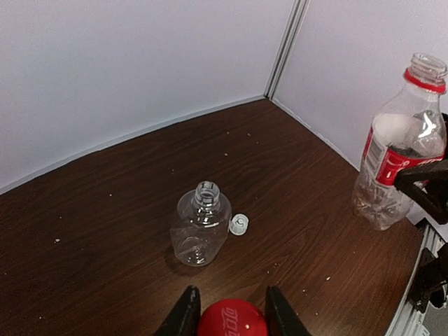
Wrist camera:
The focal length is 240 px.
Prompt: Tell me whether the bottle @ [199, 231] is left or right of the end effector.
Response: left

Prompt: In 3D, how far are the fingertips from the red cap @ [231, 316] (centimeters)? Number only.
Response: 1.5

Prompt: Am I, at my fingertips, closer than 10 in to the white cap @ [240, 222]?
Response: no

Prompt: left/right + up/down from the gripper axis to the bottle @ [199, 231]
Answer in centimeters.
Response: left 4.0; down 9.0

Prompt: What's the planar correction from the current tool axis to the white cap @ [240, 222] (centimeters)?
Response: right 1.4; down 16.4

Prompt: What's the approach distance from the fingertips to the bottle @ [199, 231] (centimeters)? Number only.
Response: 16.3

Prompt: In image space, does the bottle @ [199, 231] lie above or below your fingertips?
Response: above

